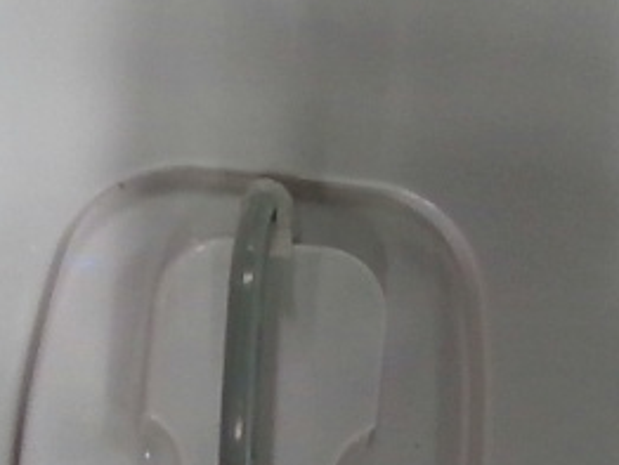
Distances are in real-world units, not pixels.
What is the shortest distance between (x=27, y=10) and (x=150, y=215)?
0.052 metres

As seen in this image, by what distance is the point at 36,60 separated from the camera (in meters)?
0.197

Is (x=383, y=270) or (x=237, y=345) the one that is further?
(x=383, y=270)

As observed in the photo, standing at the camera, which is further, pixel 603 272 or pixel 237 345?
pixel 603 272

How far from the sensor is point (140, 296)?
0.198m

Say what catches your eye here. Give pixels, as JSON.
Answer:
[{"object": "clear handle", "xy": [253, 333]}]

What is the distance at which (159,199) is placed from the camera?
0.201 meters

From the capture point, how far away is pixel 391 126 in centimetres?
21.5

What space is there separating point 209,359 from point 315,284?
3.0cm

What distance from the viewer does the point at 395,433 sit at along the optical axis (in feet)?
0.696

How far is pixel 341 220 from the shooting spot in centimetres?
21.3

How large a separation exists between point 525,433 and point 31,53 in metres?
0.142

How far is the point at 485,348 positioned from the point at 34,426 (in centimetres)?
10.3

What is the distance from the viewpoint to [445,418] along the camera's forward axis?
215 mm

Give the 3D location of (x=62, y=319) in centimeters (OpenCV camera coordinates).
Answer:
(-5.3, 1.9, 19.5)

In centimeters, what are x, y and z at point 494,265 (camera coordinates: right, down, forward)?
(4.4, 0.8, 21.9)

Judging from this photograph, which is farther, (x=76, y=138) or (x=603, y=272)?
(x=603, y=272)

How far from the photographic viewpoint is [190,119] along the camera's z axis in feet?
0.671
